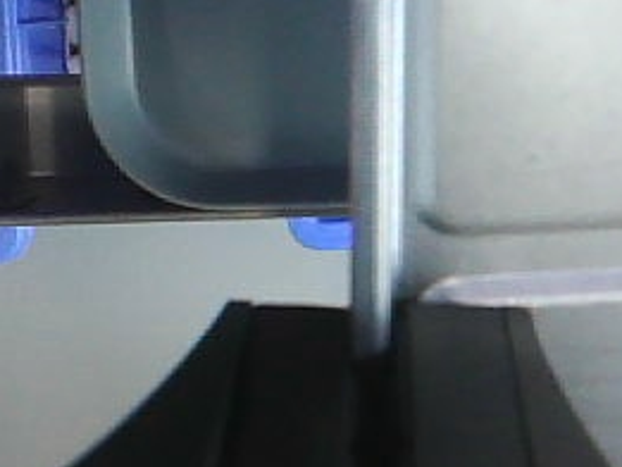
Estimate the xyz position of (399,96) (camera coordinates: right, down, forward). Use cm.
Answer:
(0.9, -1.4, 11.8)

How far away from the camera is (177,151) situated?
0.963 feet

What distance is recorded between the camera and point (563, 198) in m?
0.133

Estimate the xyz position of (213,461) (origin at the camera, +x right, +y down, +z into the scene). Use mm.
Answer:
(-7, 16, 87)

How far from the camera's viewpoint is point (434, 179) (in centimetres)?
12.7

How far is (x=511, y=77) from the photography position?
0.129m

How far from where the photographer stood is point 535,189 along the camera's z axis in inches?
5.18

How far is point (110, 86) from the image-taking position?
11.15 inches

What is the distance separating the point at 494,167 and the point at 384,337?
30 mm

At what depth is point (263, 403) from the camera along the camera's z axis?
98 mm

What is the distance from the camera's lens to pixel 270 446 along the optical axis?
0.302 feet

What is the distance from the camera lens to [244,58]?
11.58 inches

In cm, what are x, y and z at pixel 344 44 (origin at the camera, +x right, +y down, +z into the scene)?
(0.8, -4.8, 29.3)
